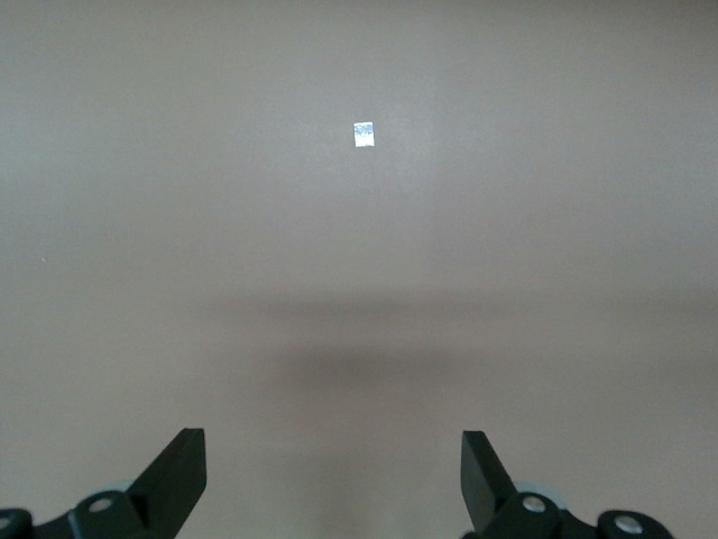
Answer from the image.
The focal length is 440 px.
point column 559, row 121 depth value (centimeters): 55.6
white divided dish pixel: Not in the image
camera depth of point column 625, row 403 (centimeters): 61.1
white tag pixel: column 362, row 135
